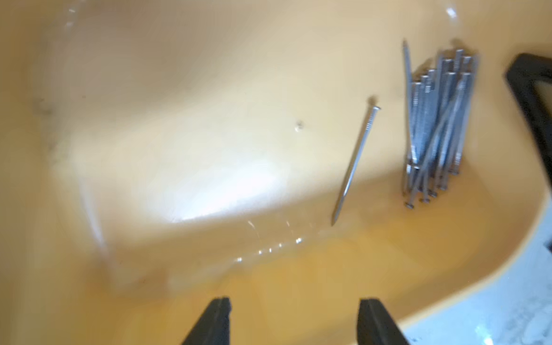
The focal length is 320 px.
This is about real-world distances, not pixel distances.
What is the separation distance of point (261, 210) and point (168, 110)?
0.077 meters

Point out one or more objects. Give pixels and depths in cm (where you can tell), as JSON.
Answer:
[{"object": "yellow-orange storage box", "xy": [6, 105]}, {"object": "single nail", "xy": [355, 164], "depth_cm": 20.1}]

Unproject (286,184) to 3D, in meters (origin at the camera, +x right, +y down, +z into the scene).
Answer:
(0.007, 0.006, 0.197)

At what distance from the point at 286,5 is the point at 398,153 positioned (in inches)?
4.41

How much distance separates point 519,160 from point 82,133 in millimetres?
236

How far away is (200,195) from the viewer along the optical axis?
0.616ft

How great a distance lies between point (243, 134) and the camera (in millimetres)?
180

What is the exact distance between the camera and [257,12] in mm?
157

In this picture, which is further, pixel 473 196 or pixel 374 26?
pixel 473 196

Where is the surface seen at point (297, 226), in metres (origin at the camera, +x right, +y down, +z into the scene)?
(0.015, 0.031, 0.209)

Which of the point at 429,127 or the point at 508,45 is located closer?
the point at 508,45

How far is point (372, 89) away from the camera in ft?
0.606

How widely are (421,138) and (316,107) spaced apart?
7.5 cm

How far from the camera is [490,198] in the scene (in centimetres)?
19.4

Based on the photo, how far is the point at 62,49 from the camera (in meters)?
0.146

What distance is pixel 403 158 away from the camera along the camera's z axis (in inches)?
8.08

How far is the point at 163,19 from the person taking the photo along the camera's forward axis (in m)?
0.150

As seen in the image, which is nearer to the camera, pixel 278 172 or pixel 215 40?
pixel 215 40
